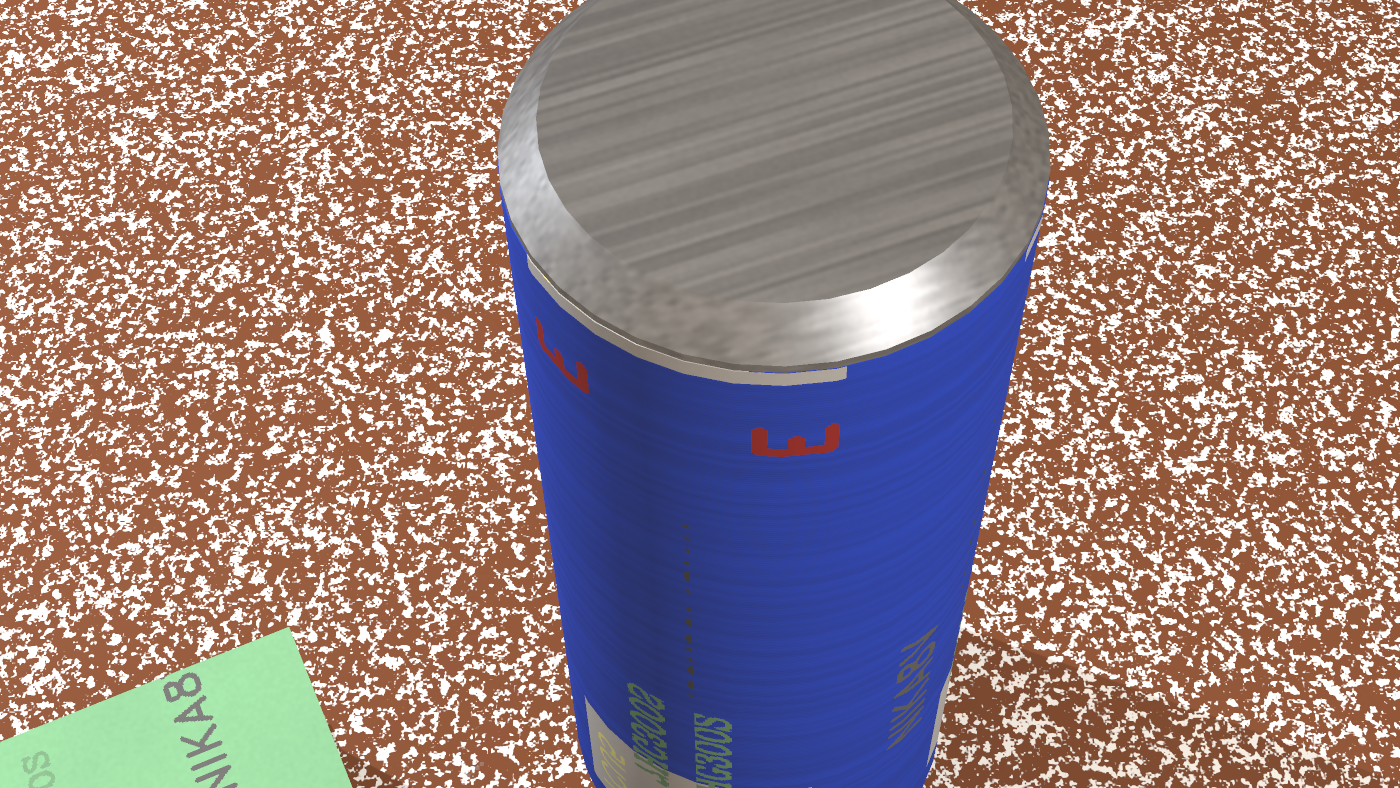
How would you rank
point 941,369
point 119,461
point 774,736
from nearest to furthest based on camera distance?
point 941,369
point 774,736
point 119,461

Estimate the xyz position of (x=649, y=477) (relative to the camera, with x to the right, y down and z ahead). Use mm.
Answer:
(-5, 8, 203)

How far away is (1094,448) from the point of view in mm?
331

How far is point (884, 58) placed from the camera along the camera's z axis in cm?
19.7

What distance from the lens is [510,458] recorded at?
331 mm

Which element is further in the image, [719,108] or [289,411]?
[289,411]

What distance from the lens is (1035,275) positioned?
350mm

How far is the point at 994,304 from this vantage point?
190mm

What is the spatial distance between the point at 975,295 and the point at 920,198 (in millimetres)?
10

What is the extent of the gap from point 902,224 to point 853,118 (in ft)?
0.044

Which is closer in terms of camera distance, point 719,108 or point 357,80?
point 719,108

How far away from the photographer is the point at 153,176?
0.365m

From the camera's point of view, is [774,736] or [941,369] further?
[774,736]

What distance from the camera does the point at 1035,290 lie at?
0.349 m

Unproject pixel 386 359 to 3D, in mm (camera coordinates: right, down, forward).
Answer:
(-52, -6, 342)

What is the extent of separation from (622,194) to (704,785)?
0.328 feet

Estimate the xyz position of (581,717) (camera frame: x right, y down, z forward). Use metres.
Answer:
(-0.016, 0.044, 0.279)

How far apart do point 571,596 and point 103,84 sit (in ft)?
0.597

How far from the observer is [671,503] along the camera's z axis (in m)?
0.205

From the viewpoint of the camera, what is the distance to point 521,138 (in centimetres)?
19.4

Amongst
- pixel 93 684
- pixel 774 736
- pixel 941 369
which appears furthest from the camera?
pixel 93 684

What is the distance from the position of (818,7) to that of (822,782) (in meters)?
0.105

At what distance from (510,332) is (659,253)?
16.3 cm
